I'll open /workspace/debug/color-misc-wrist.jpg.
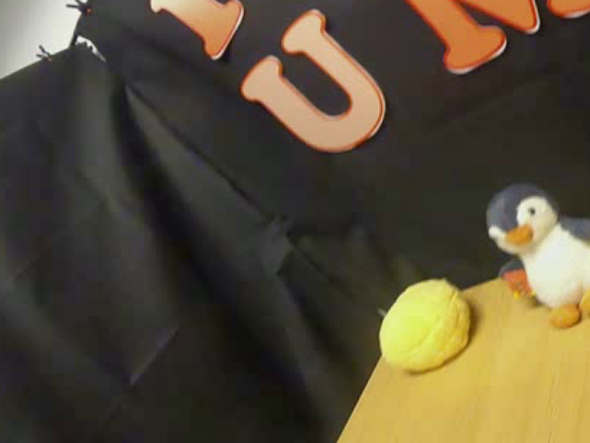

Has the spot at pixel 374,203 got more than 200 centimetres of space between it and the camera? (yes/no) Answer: No
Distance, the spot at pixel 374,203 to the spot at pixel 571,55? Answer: 58 centimetres
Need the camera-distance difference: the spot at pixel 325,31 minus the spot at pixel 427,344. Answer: 15 centimetres
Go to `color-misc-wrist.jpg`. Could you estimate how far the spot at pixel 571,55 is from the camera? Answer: 60 centimetres
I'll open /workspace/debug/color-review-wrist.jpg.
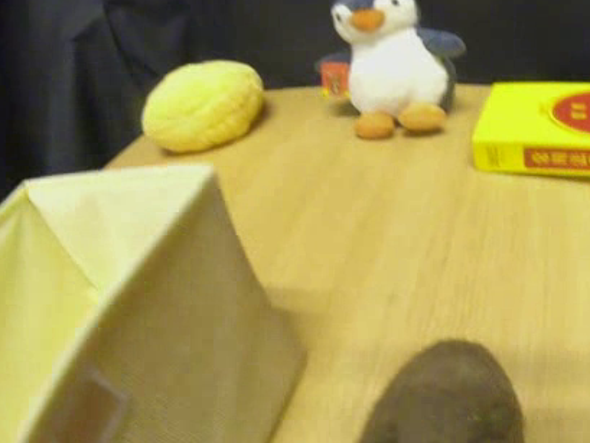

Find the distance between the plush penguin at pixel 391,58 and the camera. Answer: 51 centimetres
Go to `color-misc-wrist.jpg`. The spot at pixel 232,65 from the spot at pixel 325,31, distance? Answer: 28 centimetres
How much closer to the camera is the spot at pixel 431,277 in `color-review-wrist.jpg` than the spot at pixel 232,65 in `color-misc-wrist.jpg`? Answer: 71 centimetres
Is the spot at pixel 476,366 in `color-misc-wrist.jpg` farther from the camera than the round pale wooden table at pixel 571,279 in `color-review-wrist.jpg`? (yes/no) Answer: Yes
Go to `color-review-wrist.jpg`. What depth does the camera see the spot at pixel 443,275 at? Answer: 35 centimetres
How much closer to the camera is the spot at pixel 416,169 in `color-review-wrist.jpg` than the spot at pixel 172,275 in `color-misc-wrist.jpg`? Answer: 65 centimetres
